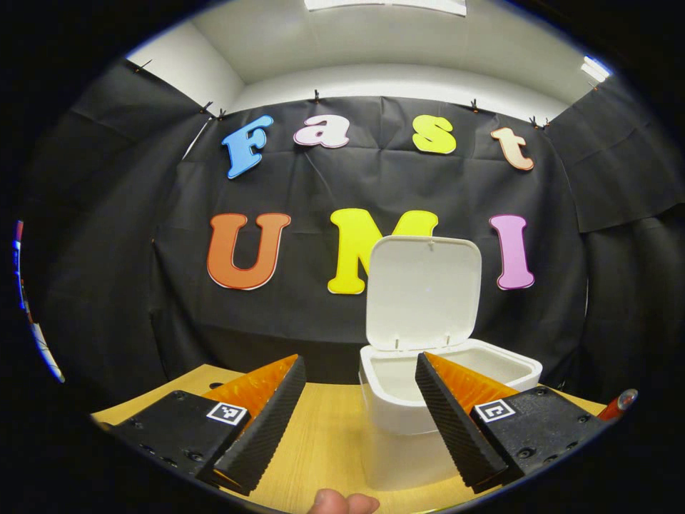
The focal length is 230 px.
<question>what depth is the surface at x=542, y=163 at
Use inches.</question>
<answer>around 24 inches</answer>
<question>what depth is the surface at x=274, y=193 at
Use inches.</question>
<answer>around 28 inches</answer>
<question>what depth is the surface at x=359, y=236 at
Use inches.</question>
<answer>around 26 inches</answer>
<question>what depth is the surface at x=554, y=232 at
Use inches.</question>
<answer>around 22 inches</answer>
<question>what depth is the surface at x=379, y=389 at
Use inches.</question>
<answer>around 7 inches</answer>
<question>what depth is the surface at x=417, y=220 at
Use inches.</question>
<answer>around 26 inches</answer>
